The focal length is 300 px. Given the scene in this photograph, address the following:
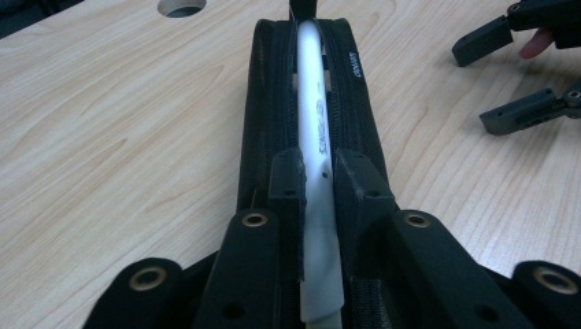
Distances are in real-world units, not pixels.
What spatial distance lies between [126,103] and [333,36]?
0.166 meters

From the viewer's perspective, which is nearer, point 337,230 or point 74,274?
point 337,230

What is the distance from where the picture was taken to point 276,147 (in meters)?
0.114

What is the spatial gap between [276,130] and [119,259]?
0.122 m

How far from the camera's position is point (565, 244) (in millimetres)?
171

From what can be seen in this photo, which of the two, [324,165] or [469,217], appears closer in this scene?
[324,165]

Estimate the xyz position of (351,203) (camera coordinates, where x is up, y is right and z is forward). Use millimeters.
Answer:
(-11, 17, 81)

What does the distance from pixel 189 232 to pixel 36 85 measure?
194 millimetres

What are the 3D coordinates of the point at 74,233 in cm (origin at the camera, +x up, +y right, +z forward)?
(-4.1, -12.8, 17.5)

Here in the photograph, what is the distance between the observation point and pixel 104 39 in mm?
274

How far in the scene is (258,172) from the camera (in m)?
0.112

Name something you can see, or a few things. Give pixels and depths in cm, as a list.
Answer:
- long black fabric zip case (263, 117): 13.8 cm

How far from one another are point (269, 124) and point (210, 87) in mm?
134

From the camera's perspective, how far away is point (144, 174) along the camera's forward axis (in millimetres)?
196

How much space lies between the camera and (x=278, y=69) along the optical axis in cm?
14.7

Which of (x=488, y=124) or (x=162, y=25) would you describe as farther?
(x=162, y=25)

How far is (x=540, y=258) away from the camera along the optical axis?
0.167 meters

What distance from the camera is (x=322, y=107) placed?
125 mm
